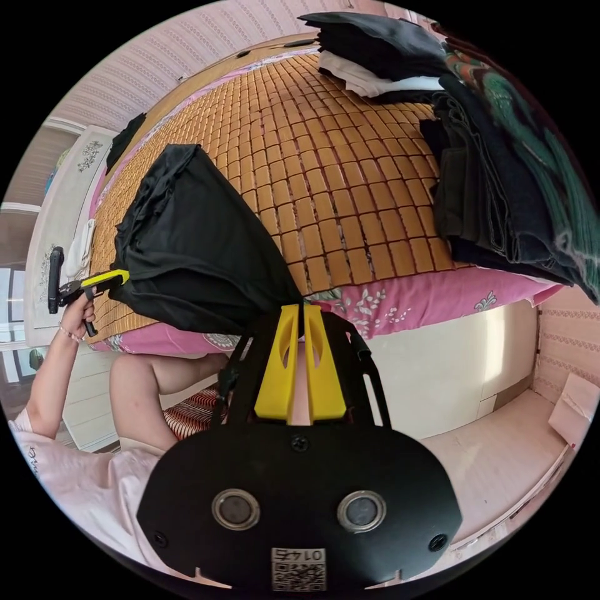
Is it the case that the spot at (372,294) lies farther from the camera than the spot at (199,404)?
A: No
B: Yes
A
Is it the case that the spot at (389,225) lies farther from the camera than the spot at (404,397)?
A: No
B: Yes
A
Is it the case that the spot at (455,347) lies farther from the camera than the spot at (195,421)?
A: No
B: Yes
B
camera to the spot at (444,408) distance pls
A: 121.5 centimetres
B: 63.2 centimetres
B
